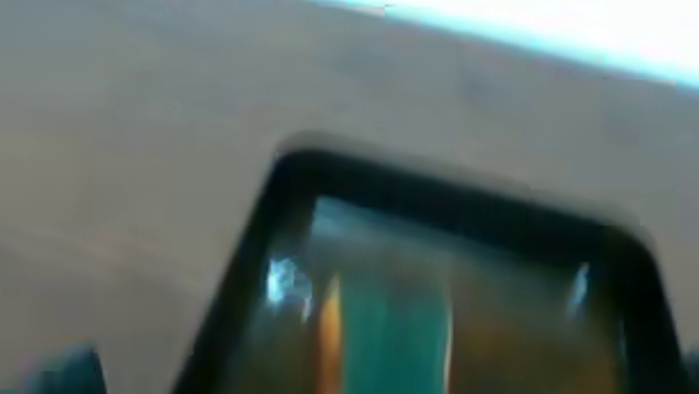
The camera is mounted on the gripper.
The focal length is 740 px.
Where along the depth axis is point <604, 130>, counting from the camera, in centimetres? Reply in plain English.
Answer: I'd say 51.5 centimetres.
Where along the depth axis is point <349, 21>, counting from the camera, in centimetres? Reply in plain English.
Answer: I'd say 57.4 centimetres.
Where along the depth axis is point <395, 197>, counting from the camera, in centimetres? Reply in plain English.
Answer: I'd say 36.8 centimetres.
